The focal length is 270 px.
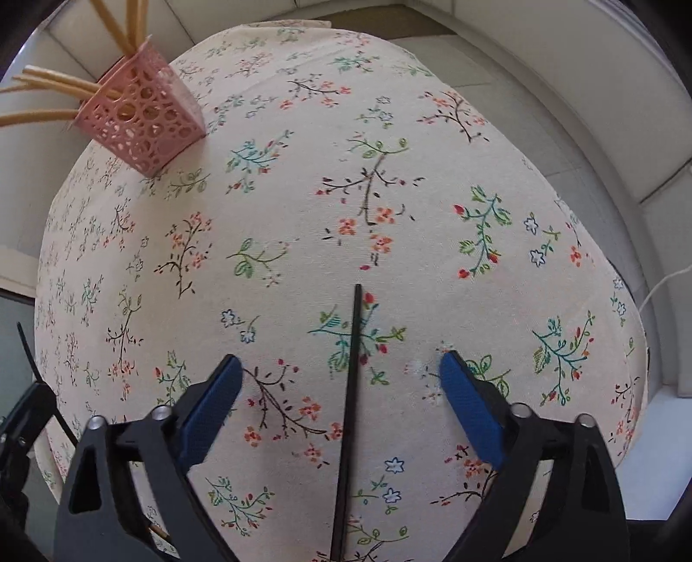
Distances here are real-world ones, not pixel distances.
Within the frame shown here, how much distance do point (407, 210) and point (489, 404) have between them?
98mm

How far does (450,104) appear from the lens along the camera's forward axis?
0.463 ft

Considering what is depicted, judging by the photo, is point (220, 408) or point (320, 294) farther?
point (320, 294)

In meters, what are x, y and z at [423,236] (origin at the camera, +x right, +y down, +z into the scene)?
(0.041, -0.024, 0.126)

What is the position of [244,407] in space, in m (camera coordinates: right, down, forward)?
(-0.050, 0.063, 0.122)

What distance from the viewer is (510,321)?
10.9 cm

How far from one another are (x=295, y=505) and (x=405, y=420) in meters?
0.08

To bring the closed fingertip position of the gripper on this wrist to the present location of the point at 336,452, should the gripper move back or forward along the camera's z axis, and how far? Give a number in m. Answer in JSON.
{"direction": "back", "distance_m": 0.019}

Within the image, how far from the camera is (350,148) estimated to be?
14.4 centimetres

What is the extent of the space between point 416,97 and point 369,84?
0.04m

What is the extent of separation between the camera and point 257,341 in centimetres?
12.8

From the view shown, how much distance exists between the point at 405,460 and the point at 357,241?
110 mm

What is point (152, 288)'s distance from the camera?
14.9 cm

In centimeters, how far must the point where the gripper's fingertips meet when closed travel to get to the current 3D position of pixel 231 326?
6.1

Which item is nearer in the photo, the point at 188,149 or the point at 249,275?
the point at 249,275

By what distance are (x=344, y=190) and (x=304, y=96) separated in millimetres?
100

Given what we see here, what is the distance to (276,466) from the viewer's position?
0.11 metres

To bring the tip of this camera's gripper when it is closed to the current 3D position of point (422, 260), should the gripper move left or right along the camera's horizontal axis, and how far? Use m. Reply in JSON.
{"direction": "right", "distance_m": 0.038}

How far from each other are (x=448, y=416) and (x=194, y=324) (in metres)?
0.14

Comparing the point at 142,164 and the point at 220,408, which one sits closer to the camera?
the point at 220,408

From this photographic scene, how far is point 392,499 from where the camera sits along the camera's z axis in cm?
9.9

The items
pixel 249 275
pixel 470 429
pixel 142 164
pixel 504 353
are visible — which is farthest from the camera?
pixel 142 164

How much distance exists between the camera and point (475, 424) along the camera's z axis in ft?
0.25

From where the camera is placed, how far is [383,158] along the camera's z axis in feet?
0.46

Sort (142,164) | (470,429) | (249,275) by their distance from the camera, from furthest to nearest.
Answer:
1. (142,164)
2. (249,275)
3. (470,429)

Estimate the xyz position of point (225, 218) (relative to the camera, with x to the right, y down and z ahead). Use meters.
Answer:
(-0.070, -0.041, 0.148)

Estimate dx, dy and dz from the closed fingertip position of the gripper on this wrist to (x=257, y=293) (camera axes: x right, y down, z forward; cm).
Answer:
(-4.4, -3.2, 0.5)
